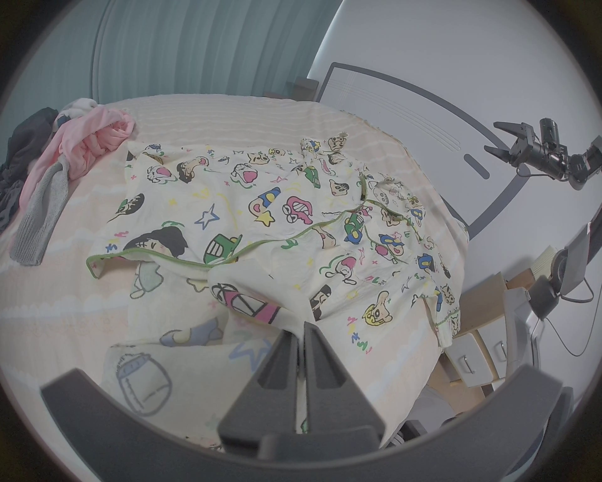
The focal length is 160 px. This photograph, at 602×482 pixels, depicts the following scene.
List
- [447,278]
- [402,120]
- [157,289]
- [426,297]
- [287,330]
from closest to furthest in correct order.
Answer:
1. [287,330]
2. [157,289]
3. [426,297]
4. [447,278]
5. [402,120]

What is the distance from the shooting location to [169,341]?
82 mm

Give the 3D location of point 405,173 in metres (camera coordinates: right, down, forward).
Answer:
(0.366, -0.237, 0.482)

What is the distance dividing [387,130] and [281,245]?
1.054m

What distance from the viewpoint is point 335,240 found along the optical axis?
0.660 feet

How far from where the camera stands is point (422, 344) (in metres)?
0.151

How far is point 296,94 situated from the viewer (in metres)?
1.172

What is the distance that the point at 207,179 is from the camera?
0.552ft

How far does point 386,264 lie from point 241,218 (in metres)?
0.196

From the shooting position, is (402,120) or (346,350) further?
(402,120)

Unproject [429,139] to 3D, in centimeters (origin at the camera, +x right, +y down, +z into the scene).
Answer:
(65.9, -51.5, 60.3)

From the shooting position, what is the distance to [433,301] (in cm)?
17.8

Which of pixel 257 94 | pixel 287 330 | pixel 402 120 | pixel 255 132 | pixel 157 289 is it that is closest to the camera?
pixel 287 330

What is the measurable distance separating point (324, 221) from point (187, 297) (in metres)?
0.178

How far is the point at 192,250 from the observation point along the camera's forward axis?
0.124m

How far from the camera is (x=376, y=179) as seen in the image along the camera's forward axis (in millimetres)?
353

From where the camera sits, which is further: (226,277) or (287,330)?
(226,277)

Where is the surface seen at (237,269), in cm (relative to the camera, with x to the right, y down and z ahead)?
(-4.5, 2.0, 11.0)

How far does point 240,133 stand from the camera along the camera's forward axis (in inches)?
13.56

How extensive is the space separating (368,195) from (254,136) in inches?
12.11

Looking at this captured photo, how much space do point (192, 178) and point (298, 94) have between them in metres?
1.589

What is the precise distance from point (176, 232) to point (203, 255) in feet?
0.107

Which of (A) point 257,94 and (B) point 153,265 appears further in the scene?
(A) point 257,94
